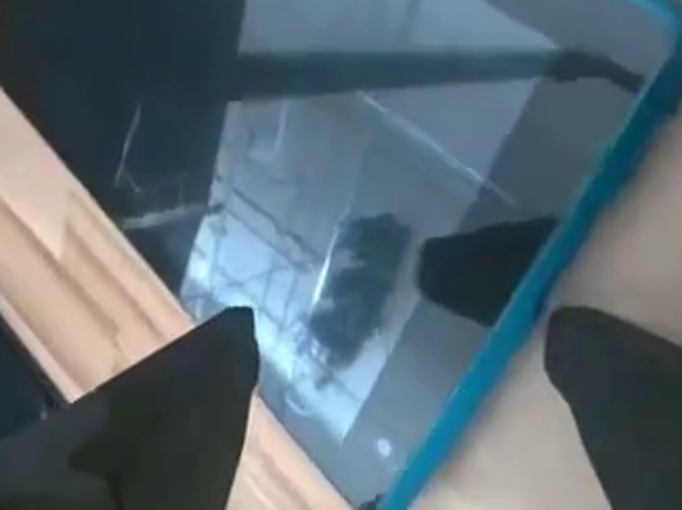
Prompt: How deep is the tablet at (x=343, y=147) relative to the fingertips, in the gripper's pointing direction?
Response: Around 3.4 centimetres.

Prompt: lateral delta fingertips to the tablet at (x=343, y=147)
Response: Left by 1.1 centimetres.

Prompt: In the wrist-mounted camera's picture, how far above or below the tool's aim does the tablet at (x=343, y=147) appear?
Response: Up by 2.1 centimetres.

